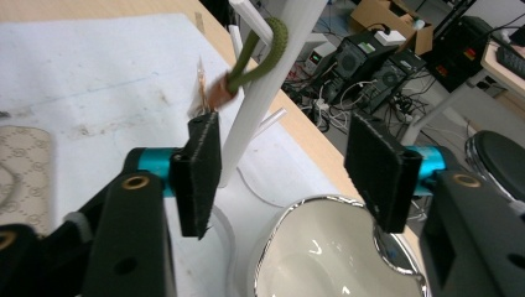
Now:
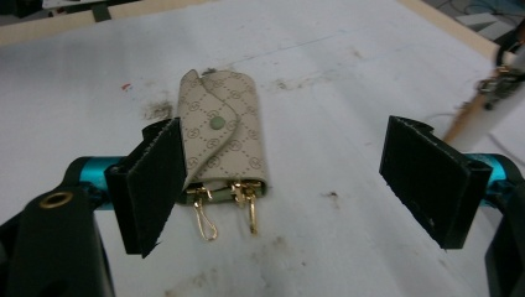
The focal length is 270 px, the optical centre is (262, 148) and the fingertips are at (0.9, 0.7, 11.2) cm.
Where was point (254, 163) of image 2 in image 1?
[32, 220]
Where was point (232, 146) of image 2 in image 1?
[7, 208]
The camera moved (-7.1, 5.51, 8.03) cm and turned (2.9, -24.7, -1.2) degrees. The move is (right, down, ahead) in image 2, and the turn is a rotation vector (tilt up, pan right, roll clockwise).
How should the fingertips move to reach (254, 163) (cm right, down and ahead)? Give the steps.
In image 1: (32, 220)
Lens distortion: small
With the camera's turn undone = (32, 220) rotated by (-2.9, 24.7, 1.2) degrees = (183, 215)
Parallax in x = 183 − 254 = -71 px
Pixels from centre = 183 − 262 = -79 px
Depth = (focal length × move right − pixels from centre × move ahead) / parallax = (270 × (-7.1) − (-79) × 8.03) / (-71) = (-1917 − (-634.37)) / (-71) = -1282.63 / (-71) = 18.1 cm
Right of the camera = (x − centre x) × depth / focal length = (254 − 262) × 18.1 / 270 = -0.5 cm
Down from the camera = (y − centre y) × depth / focal length = (163 − 148) × 18.1 / 270 = 1.0 cm
Offset = (right, down, depth) − fingertips = (-0.5, 1.0, 18.1) − (0.9, 0.7, 11.2) = (-1.4, 0.3, 6.9) cm
Would the fingertips close on that exact spot? no
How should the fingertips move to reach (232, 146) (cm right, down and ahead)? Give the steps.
In image 1: (7, 208)
Lens distortion: small
With the camera's turn undone = (7, 208) rotated by (-2.9, 24.7, 1.2) degrees = (168, 204)
Parallax in x = 168 − 232 = -64 px
Pixels from centre = 168 − 262 = -94 px
Depth = (focal length × move right − pixels from centre × move ahead) / parallax = (270 × (-7.1) − (-94) × 8.03) / (-64) = (-1917 − (-754.82)) / (-64) = -1162.18 / (-64) = 18.2 cm
Right of the camera = (x − centre x) × depth / focal length = (232 − 262) × 18.2 / 270 = -2.0 cm
Down from the camera = (y − centre y) × depth / focal length = (146 − 148) × 18.2 / 270 = -0.1 cm
Offset = (right, down, depth) − fingertips = (-2.0, -0.1, 18.2) − (0.9, 0.7, 11.2) = (-2.9, -0.8, 7.0) cm
Would the fingertips close on that exact spot? no
